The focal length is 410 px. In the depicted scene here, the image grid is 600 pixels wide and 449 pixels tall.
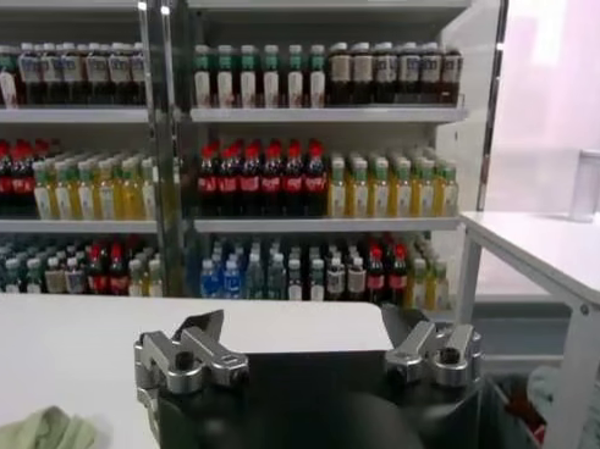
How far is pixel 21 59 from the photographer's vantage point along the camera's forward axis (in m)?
1.250

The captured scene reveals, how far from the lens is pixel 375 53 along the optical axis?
1273 millimetres

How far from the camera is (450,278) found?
150.0 centimetres

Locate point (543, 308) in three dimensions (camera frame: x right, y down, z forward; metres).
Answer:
(1.110, 0.382, 1.849)

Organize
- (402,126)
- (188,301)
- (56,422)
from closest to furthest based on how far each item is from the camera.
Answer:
(56,422) < (188,301) < (402,126)

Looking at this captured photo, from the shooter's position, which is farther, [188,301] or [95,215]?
[95,215]

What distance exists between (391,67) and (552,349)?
1238 millimetres

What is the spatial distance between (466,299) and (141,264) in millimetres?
1063

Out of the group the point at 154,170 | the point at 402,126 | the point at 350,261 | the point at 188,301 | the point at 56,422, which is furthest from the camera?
the point at 402,126

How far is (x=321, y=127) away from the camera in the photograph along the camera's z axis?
5.138 ft

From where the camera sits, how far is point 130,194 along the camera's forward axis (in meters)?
1.330

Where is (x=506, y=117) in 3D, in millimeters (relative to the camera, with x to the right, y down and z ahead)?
(916, -474, 1805)

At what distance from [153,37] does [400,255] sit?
39.85 inches

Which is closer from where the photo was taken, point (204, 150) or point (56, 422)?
point (56, 422)

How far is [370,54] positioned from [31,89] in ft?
3.576

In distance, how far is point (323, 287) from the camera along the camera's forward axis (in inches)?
54.82

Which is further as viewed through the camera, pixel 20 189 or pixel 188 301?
pixel 20 189

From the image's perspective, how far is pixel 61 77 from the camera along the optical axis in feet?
4.189

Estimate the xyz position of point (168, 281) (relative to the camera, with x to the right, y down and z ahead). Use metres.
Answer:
(-0.435, 0.187, 1.323)

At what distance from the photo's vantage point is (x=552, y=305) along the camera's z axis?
1851mm

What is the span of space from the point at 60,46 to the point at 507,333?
1960mm

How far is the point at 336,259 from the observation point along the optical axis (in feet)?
4.529

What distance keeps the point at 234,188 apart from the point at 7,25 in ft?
3.437
